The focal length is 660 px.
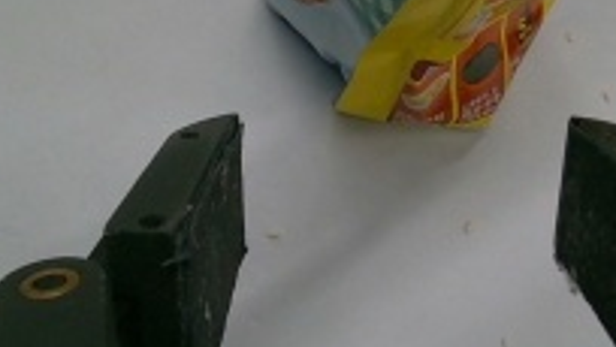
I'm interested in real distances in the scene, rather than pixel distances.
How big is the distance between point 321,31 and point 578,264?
3.47 inches

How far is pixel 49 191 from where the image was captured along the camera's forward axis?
0.512 ft

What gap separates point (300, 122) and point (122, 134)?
0.149 feet

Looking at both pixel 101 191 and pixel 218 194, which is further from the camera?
pixel 101 191

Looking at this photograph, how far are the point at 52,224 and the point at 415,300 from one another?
8.7 centimetres

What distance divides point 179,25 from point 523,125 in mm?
102

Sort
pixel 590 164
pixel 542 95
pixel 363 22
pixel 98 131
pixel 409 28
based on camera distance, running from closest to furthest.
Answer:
pixel 590 164 < pixel 409 28 < pixel 363 22 < pixel 98 131 < pixel 542 95

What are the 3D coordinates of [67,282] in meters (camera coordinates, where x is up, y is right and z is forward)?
(-0.012, -0.026, 0.072)

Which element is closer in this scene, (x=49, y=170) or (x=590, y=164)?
(x=590, y=164)

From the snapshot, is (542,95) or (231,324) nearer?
(231,324)

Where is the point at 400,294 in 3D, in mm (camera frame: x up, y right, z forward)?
(-30, 23, 161)

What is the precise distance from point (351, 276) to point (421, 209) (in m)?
0.027

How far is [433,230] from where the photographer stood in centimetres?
17.0

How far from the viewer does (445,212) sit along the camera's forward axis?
17.2 centimetres

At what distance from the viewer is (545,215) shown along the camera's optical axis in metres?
0.177

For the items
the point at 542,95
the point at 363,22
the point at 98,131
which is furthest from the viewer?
the point at 542,95

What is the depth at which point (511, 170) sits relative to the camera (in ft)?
0.594

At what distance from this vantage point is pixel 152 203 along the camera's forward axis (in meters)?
0.080

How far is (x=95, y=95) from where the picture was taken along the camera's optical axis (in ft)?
0.551

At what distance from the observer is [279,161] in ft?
0.556

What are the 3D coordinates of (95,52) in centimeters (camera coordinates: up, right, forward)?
(3.2, -5.5, 17.3)

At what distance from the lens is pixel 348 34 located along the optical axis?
15.1 cm

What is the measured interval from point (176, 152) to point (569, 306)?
0.119 meters
